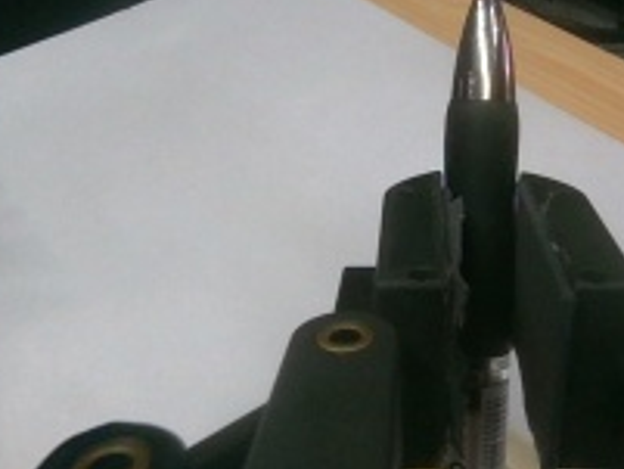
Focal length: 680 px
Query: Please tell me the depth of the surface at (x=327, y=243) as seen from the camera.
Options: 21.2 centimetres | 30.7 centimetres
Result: 30.7 centimetres
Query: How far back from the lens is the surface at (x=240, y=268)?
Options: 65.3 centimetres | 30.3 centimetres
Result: 30.3 centimetres
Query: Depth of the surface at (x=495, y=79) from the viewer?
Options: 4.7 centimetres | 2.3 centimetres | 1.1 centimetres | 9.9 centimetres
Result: 9.9 centimetres
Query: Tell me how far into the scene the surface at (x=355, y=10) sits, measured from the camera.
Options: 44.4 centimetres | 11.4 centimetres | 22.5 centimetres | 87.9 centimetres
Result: 44.4 centimetres
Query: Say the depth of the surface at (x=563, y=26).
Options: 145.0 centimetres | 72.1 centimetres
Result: 145.0 centimetres
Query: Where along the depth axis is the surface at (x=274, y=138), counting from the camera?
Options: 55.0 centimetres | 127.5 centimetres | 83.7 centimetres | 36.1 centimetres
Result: 36.1 centimetres
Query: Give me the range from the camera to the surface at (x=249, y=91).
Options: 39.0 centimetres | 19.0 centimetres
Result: 39.0 centimetres
